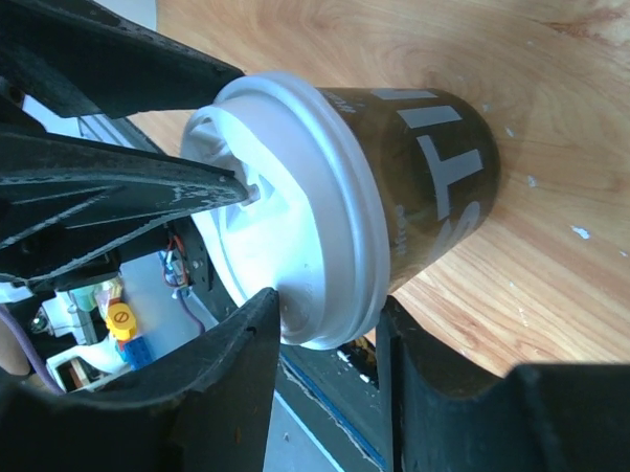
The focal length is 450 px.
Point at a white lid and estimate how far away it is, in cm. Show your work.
Location: (296, 241)
Edge pixels: (232, 81), (346, 341)
Size in the image = sqrt((346 - 232)**2 + (341 - 81)**2) = 284 px
True size ~ 8.4 cm
Distance from the camera = focal length * true size / size in the image = 450 * 8.4 / 284 = 13.3 cm
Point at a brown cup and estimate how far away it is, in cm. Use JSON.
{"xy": [423, 134], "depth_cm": 14.7}
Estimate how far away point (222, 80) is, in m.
0.151
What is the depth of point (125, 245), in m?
0.457
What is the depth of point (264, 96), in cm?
12.4
